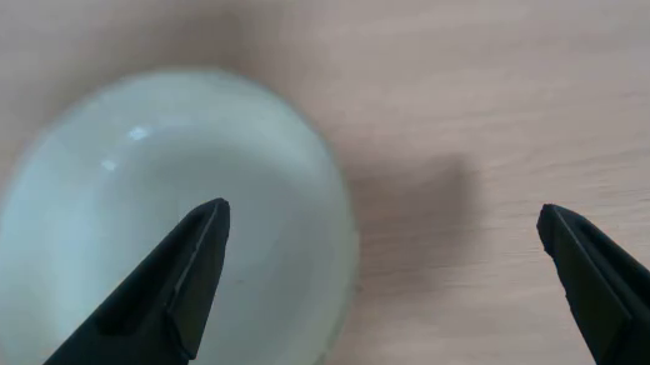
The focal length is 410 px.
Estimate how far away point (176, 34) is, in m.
0.211
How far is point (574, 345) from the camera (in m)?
0.158
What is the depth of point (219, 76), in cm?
19.0
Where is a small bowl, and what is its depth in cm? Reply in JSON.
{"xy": [181, 138], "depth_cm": 19.4}
